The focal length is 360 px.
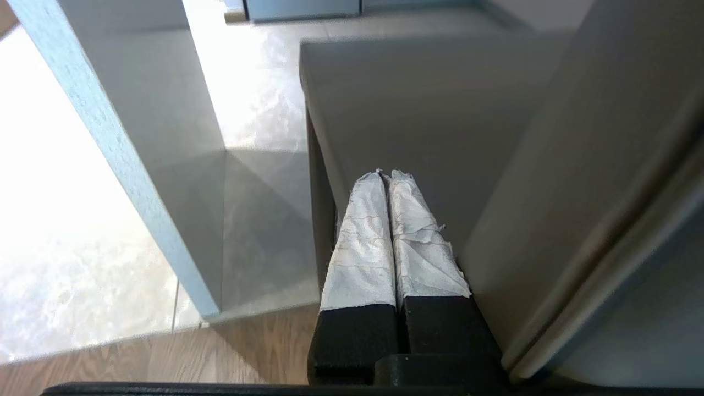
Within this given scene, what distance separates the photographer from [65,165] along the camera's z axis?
1.138 m

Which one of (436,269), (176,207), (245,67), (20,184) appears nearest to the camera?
(436,269)

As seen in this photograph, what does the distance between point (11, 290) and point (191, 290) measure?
1.602 feet

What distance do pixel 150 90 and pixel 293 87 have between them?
0.993m

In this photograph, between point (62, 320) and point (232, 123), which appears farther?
point (232, 123)

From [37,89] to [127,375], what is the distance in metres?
1.408

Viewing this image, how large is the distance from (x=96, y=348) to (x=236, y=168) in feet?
1.981

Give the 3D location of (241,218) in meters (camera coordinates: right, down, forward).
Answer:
(-0.309, 0.047, 0.993)

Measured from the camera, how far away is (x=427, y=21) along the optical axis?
2041mm

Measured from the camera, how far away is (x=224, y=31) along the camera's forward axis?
1.912m

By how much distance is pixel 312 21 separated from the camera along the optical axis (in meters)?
2.035

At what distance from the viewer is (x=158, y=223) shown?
0.562 metres

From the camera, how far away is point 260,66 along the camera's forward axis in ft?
5.366

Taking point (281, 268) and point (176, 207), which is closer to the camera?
point (176, 207)

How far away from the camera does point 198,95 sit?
91.8 cm

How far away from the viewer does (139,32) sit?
54.7cm

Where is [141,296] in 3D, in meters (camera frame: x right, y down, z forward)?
(-0.491, 0.221, 0.821)

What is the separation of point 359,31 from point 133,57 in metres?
1.621

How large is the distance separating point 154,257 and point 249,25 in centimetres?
156.0

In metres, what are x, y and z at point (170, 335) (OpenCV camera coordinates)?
(-0.392, 0.287, 0.759)

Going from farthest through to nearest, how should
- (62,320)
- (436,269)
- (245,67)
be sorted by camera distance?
(245,67)
(62,320)
(436,269)

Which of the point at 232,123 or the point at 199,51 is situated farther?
the point at 199,51

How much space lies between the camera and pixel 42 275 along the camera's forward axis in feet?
2.800
